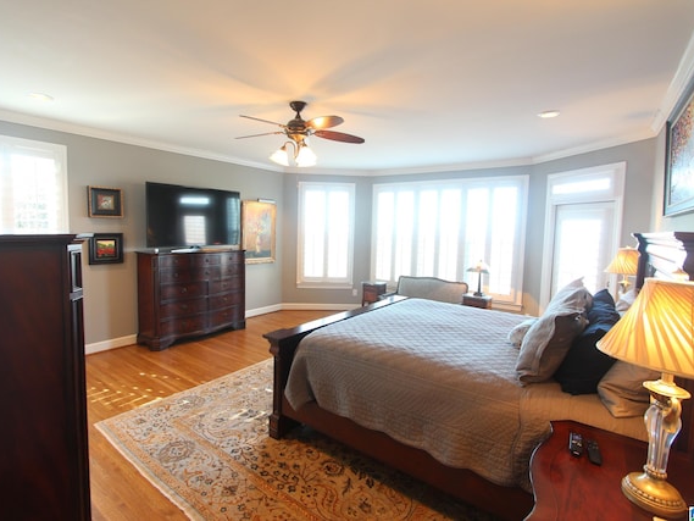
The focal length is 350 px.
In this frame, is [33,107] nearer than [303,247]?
Yes

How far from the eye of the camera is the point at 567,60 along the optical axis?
218 centimetres

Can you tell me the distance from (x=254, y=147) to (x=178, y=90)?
6.22 feet

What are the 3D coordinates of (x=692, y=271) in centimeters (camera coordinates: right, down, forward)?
(122, 4, 128)

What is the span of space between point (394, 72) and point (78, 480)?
8.85ft

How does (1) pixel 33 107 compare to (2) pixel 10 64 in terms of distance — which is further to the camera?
(1) pixel 33 107

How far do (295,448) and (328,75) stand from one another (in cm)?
260

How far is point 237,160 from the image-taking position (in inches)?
211

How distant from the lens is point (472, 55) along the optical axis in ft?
6.92

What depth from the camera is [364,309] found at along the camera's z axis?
346 cm

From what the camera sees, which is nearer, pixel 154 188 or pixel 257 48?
pixel 257 48

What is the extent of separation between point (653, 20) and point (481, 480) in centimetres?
244

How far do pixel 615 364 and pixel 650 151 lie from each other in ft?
10.0

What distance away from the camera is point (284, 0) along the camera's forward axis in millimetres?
1617

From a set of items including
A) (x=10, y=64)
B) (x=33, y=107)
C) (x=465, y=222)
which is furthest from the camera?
(x=465, y=222)

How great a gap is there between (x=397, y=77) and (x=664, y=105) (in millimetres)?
2219

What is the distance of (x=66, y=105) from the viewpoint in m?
3.04

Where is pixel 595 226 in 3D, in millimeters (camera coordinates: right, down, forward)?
(2895, -397, 4174)

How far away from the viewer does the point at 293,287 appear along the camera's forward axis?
253 inches

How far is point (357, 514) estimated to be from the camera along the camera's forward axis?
1905mm

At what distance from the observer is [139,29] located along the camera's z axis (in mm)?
1858

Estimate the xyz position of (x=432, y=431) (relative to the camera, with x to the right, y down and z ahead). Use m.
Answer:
(0.45, 0.91, 1.88)

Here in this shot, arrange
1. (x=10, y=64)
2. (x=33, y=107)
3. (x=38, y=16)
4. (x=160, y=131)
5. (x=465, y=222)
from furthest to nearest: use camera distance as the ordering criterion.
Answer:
(x=465, y=222) > (x=160, y=131) > (x=33, y=107) > (x=10, y=64) > (x=38, y=16)
